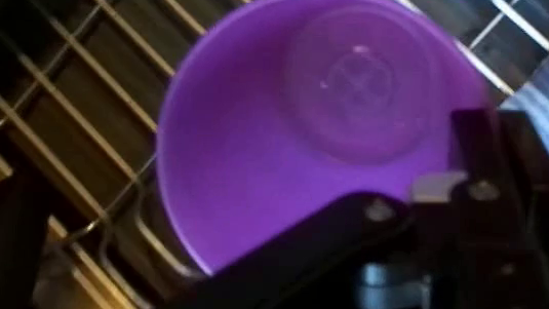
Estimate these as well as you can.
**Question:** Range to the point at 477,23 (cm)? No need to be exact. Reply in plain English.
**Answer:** In camera coordinates, the point at 477,23 has a depth of 38 cm.

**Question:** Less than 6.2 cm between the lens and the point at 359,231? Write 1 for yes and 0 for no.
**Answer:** 0

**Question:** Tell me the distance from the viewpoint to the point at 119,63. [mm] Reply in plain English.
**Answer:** In this image, the depth of the point at 119,63 is roughly 448 mm.

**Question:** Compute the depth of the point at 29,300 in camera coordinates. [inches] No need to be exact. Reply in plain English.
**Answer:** The distance between the lens and the point at 29,300 is 15 in.

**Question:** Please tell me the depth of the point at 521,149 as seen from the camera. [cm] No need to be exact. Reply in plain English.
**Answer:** Looking through the camera, the point at 521,149 is about 14 cm away.

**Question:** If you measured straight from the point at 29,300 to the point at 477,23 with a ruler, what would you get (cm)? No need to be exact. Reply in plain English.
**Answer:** From the point at 29,300 to the point at 477,23 it is 26 cm.

